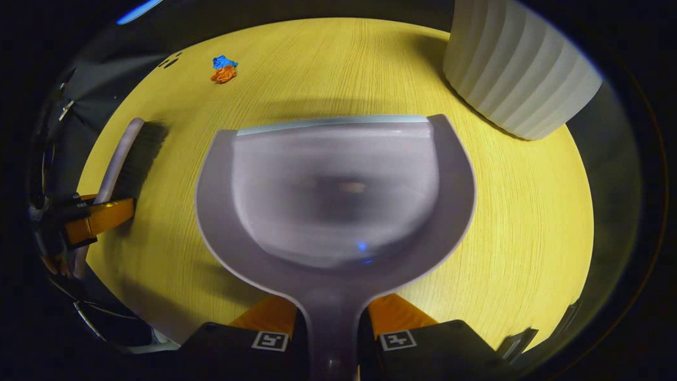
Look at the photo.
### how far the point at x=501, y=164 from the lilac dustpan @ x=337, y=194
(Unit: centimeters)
It's about 17.4 centimetres.

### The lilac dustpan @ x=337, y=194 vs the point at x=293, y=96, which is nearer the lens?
Should be the lilac dustpan @ x=337, y=194.

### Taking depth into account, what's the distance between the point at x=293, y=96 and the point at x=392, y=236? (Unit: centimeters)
The distance is about 19.1 centimetres.

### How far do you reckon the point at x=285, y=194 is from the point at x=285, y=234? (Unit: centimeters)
Just about 3.6 centimetres.

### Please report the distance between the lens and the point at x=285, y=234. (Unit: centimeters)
Estimated at 15.0 centimetres.

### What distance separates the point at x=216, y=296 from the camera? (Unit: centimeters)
Depth: 13.0 centimetres.

